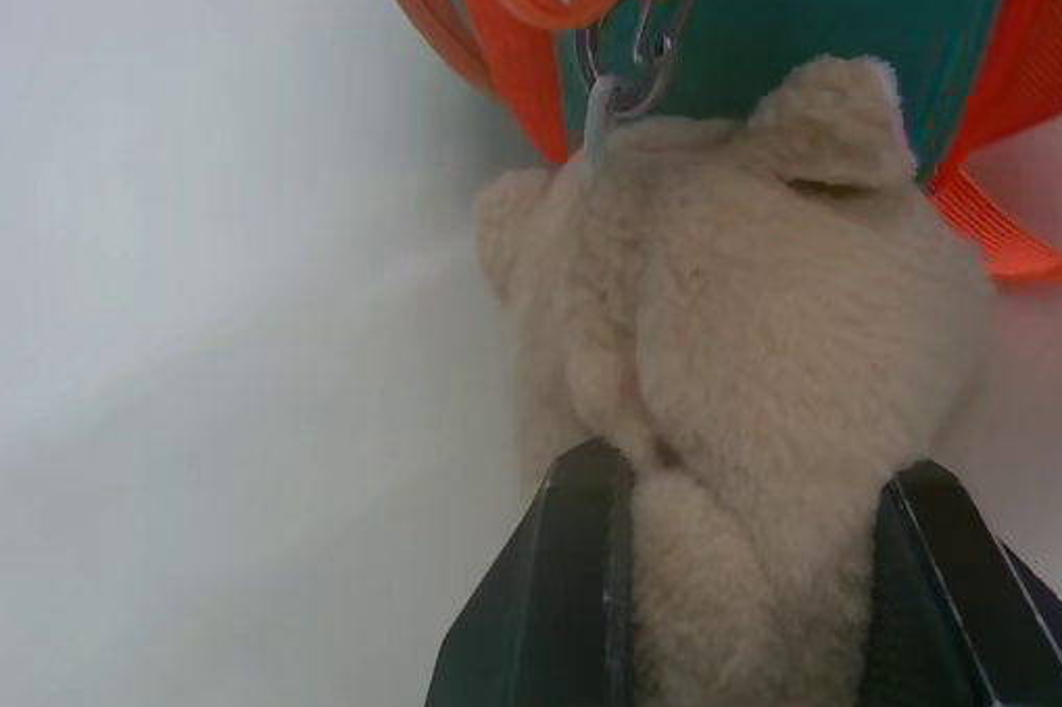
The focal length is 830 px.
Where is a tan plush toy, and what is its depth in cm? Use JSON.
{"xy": [750, 439], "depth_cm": 8.1}
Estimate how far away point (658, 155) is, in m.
0.095
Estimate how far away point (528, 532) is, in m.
0.071
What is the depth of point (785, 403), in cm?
8.1
